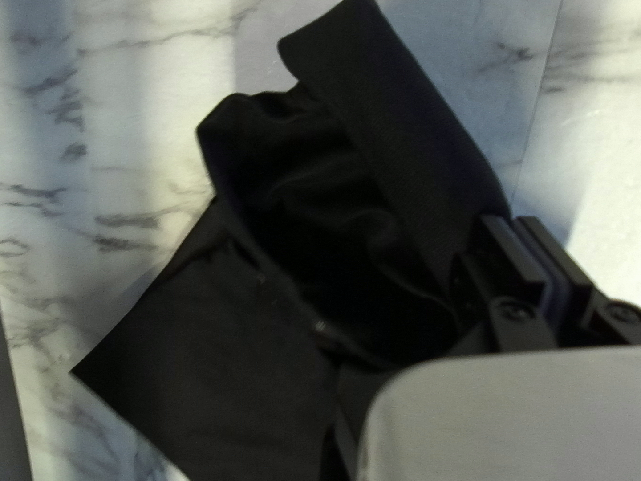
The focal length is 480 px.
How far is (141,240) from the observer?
0.374m

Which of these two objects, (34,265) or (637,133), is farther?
(34,265)

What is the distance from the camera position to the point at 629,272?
9.25 inches

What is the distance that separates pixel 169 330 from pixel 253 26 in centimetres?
21.9

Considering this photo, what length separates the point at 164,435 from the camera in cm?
39.1

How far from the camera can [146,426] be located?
396mm

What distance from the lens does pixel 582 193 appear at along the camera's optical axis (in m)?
0.233

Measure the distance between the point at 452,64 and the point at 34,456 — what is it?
0.631 metres

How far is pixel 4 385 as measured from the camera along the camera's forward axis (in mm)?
537

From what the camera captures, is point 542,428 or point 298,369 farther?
point 298,369

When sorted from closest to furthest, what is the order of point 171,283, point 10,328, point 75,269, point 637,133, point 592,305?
point 592,305, point 637,133, point 171,283, point 75,269, point 10,328

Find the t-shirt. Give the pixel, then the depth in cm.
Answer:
(232, 357), 33.8 cm

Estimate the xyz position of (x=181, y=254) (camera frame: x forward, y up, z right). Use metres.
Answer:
(0.338, -0.010, -0.098)

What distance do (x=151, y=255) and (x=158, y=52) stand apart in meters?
0.150

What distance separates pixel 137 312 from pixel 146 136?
13.3 cm

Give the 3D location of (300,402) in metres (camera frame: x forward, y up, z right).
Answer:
(0.322, -0.109, -0.014)

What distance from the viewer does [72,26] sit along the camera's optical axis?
33.6cm

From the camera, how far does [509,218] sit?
0.153m
